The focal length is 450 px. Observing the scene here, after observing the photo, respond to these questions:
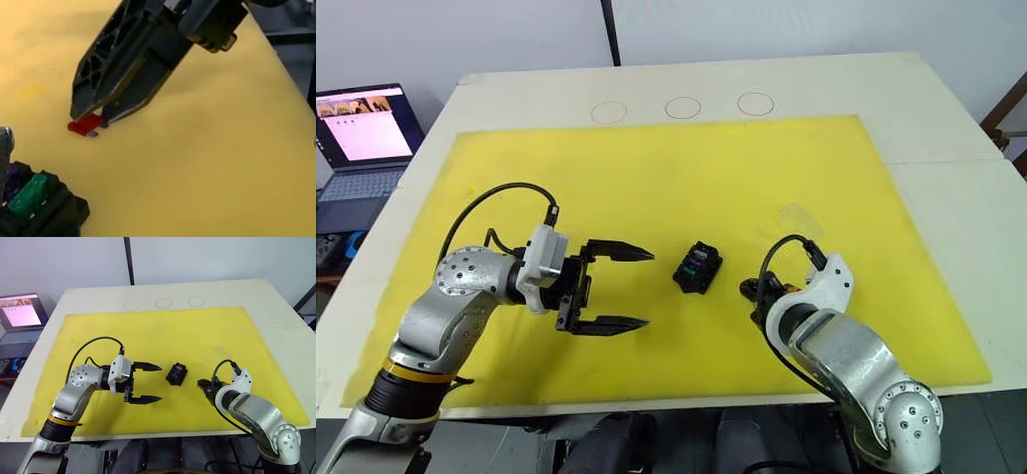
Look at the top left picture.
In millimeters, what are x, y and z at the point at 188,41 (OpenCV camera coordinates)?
(14, -35, 203)

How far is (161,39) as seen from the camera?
0.198 m

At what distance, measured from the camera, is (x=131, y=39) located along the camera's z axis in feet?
0.645

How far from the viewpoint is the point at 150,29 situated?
0.639 ft

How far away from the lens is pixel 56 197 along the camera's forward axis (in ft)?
0.523

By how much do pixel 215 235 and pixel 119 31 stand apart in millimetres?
96

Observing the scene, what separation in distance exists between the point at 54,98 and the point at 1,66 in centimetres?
5.7

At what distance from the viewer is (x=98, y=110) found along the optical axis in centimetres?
21.5

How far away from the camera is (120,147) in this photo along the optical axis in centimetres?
22.2

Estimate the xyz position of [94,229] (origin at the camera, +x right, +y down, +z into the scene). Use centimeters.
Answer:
(-2.6, 4.6, 18.5)

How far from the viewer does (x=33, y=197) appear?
5.96 inches

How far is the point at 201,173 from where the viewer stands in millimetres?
208

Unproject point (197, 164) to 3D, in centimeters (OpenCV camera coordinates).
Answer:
(1.8, 2.1, 21.3)

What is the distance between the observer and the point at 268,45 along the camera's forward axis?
0.950 ft
